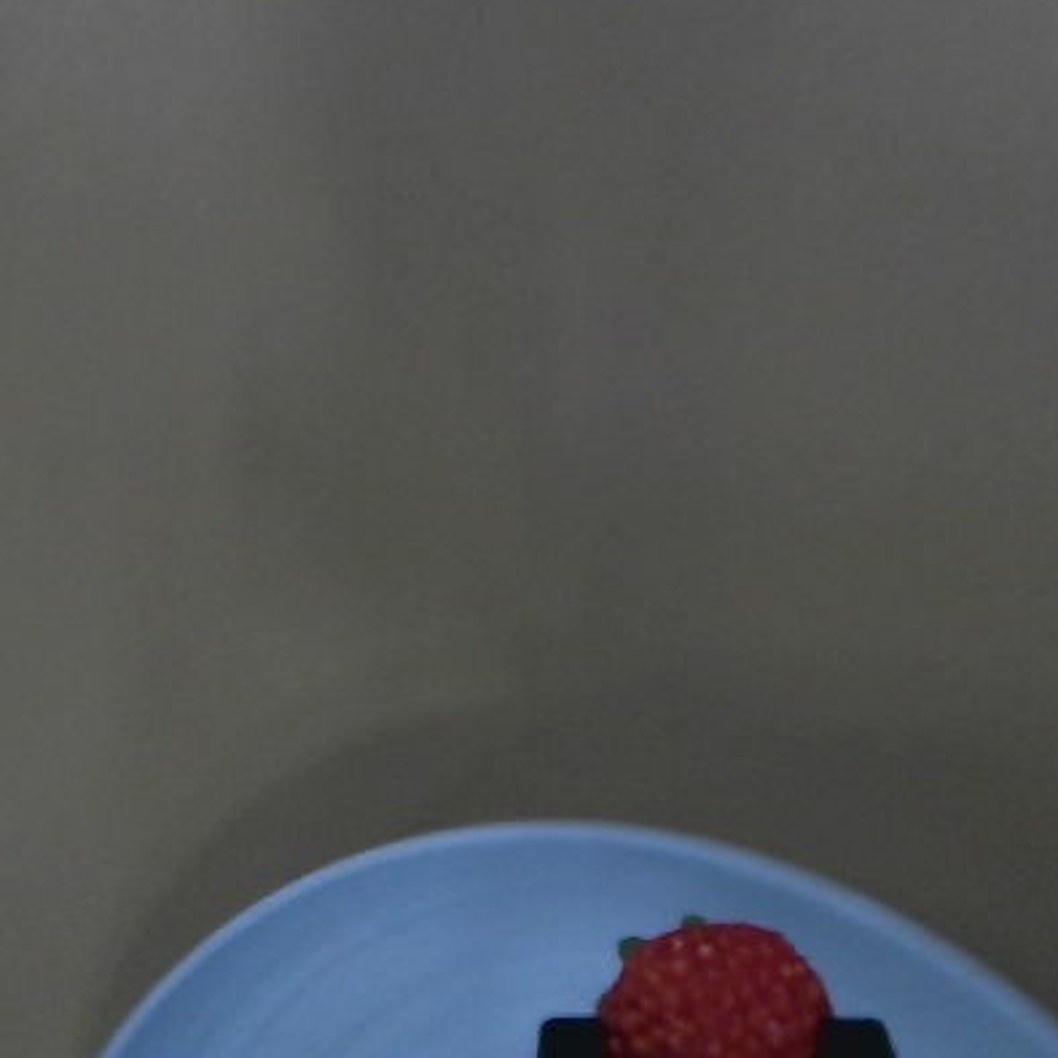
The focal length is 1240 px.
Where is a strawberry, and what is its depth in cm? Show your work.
Pixel: (704, 989)
Opposite edges: (610, 989), (823, 989)
Span in the image = 823 - 610 = 213 px
True span ≈ 2.6 cm
Depth = focal length × true span / span in the image = 1240 × 2.6 / 213 = 15.1 cm
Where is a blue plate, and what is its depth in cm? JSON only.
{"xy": [436, 943], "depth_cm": 22.7}
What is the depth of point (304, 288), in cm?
25.4
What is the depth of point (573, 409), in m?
0.237
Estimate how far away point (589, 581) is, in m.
0.233
